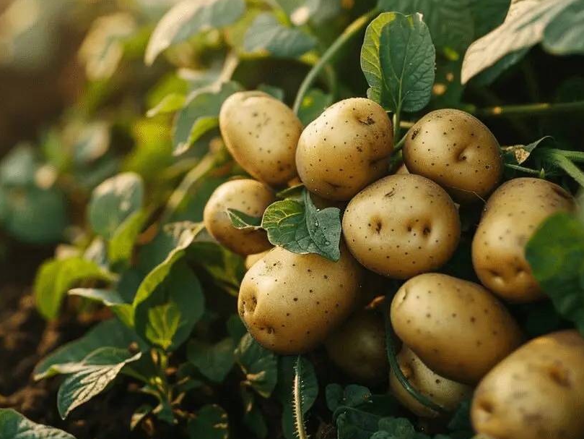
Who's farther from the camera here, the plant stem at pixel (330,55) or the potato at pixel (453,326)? The plant stem, by depth.
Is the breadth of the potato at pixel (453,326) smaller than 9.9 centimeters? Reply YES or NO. YES
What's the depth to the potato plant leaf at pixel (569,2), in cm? That's 41.1 centimeters.
